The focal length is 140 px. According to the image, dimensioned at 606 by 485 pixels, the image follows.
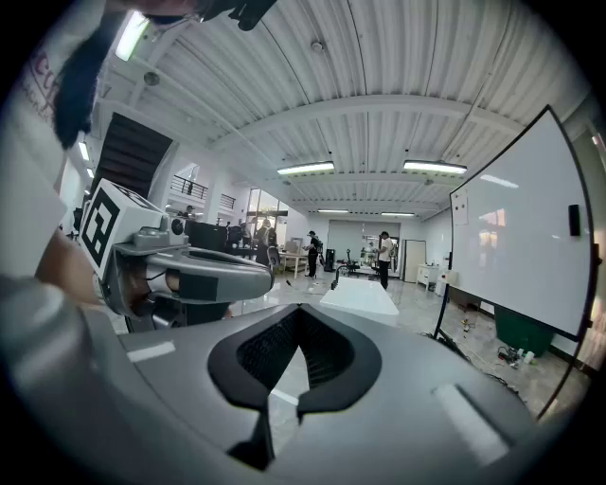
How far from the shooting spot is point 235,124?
1.73 meters

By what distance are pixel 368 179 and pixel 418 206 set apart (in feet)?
8.02

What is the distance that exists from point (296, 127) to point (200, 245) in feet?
7.10

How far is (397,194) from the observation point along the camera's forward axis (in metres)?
3.57

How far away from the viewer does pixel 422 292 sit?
3350 millimetres

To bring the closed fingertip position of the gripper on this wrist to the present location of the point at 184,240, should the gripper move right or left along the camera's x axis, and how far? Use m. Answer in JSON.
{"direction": "left", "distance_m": 0.125}

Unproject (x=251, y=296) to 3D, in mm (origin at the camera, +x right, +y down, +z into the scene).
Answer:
(-41, 45, 105)

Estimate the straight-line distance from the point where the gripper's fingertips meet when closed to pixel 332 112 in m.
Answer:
1.93

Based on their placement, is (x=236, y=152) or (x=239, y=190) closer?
(x=236, y=152)

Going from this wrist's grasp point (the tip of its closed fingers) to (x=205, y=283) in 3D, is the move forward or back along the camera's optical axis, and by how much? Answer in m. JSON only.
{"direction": "back", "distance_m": 0.020}

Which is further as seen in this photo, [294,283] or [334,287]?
[294,283]

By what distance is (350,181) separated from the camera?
9.607 feet

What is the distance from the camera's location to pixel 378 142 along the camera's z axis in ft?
6.04

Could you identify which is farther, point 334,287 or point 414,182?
point 414,182

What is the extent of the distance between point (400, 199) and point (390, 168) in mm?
1917

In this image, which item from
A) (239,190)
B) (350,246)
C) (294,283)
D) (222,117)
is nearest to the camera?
(222,117)

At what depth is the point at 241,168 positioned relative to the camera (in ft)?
9.33

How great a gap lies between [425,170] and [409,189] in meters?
1.04

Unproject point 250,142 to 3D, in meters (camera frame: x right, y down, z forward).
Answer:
(-0.849, -1.561, 1.951)

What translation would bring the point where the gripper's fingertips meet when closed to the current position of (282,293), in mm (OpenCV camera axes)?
(-415, 1022, 2666)

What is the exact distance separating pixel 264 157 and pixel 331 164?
125.6 centimetres

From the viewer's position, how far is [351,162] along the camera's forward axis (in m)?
2.53

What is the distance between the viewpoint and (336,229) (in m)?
5.17

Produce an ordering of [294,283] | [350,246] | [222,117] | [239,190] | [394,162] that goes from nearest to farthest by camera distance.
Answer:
1. [222,117]
2. [394,162]
3. [294,283]
4. [239,190]
5. [350,246]

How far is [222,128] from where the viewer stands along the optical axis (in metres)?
1.77

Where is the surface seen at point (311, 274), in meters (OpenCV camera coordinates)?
(0.269, 1.088, 4.463)

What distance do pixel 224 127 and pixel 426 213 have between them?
598.1 cm
